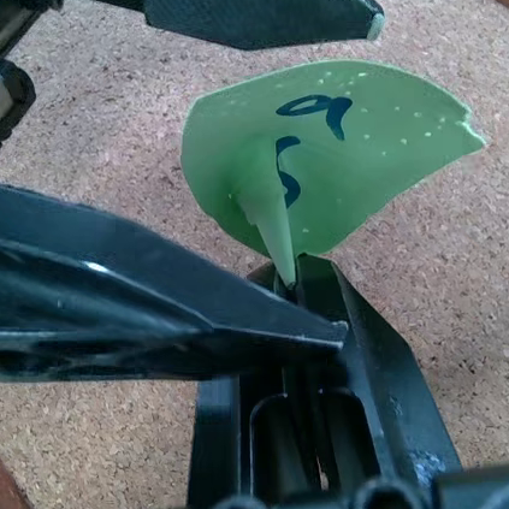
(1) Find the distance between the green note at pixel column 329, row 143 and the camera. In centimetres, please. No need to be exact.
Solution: 10 centimetres
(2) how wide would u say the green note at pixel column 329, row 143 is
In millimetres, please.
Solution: 49 millimetres
